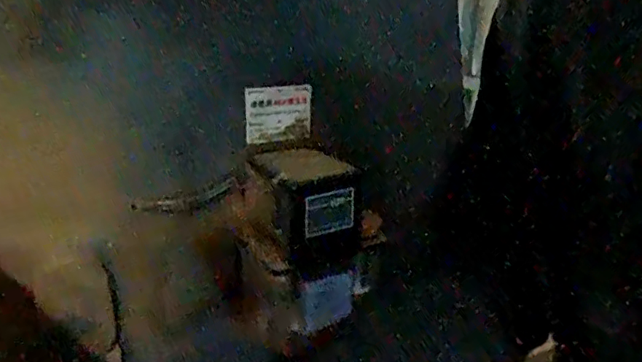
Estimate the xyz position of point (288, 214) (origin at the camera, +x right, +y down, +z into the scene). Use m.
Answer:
(-0.032, 0.033, 0.525)

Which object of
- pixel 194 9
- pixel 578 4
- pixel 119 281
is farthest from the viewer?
pixel 119 281

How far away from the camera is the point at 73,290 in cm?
51.6

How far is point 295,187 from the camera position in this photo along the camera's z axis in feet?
1.697

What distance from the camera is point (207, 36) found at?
0.381 metres

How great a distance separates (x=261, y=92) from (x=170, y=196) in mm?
143

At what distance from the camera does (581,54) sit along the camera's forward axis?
489mm

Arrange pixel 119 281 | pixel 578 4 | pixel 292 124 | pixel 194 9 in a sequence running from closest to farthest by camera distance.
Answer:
pixel 194 9 < pixel 578 4 < pixel 119 281 < pixel 292 124

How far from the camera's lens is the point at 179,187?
55.4 cm

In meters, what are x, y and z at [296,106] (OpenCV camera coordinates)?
(-0.026, -0.081, 0.584)

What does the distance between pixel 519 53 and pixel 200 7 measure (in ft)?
0.962

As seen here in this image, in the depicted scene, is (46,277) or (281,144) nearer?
(46,277)

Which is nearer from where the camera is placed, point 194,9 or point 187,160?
point 194,9

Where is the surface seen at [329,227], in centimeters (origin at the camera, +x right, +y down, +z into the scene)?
(0.8, 4.6, 52.9)

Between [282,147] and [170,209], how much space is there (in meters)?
0.139

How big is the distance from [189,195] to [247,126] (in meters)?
0.095

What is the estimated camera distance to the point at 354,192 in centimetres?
52.9

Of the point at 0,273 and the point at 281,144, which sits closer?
the point at 0,273

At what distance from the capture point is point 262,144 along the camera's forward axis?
22.89 inches

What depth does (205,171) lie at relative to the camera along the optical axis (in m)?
0.564

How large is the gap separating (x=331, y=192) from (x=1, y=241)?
1.016 ft

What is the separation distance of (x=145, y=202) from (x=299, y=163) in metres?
0.173

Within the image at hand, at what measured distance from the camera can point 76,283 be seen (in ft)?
1.677
